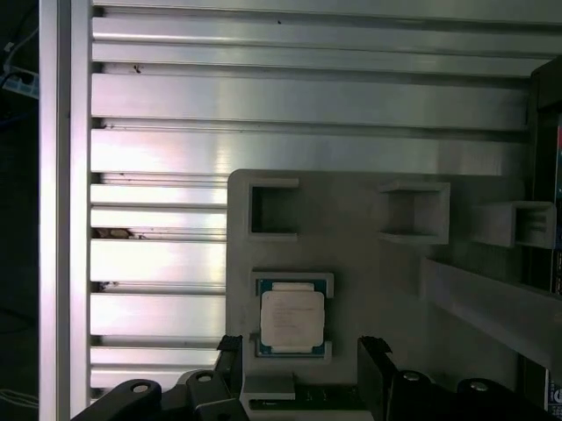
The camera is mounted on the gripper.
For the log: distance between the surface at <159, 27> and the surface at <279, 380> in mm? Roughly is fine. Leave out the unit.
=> 264
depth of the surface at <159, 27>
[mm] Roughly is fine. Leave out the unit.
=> 246
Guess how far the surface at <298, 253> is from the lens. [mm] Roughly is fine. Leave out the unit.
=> 248
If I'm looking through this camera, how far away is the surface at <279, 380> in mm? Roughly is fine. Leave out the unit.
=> 242
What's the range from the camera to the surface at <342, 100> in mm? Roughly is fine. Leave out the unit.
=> 251
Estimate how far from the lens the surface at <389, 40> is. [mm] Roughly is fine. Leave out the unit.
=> 251
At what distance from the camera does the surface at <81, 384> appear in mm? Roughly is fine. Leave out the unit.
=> 253
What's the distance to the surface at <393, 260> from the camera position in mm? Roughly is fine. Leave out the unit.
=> 251
